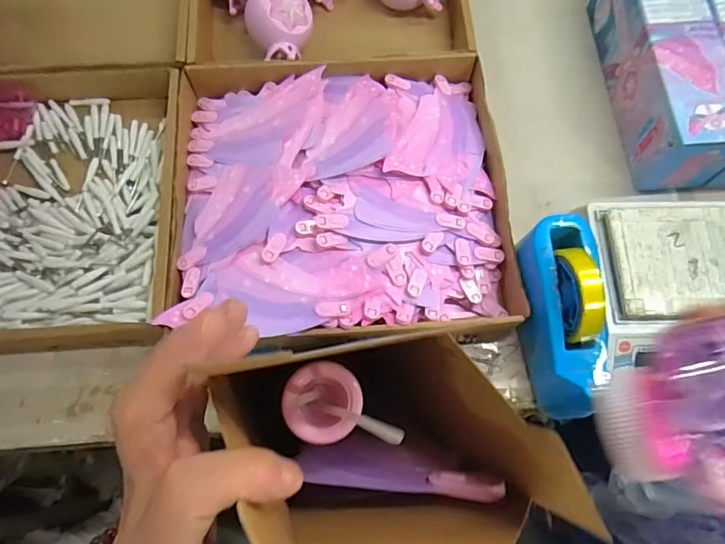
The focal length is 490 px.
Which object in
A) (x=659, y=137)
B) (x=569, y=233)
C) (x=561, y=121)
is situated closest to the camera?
(x=569, y=233)

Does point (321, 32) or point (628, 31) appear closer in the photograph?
point (628, 31)

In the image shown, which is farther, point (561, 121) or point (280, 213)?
point (561, 121)

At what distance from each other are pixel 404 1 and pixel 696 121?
15.98 inches

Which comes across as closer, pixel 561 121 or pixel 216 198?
pixel 216 198

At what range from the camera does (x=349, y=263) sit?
1.777 ft

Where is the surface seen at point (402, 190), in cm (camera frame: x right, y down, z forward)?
(4.7, -9.5, 57.7)

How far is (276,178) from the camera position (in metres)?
0.575

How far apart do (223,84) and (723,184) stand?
656 mm

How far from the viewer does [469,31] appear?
647 mm

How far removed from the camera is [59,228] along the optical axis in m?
0.599

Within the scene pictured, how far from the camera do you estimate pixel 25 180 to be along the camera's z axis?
63.5 centimetres

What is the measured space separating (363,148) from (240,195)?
0.507 ft

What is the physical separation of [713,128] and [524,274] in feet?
0.875

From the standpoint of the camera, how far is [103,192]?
2.052 ft

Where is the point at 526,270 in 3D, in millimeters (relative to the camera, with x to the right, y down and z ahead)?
(179, -2, 531)

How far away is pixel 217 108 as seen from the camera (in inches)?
25.75

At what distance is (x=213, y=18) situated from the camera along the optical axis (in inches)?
28.24

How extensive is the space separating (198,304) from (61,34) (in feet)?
1.736

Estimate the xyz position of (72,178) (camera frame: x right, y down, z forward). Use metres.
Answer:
(-0.370, -0.120, 0.633)

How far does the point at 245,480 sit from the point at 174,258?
439 mm

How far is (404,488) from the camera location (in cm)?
23.7

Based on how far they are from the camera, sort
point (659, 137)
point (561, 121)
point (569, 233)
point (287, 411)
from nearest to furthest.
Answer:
point (287, 411) < point (569, 233) < point (659, 137) < point (561, 121)
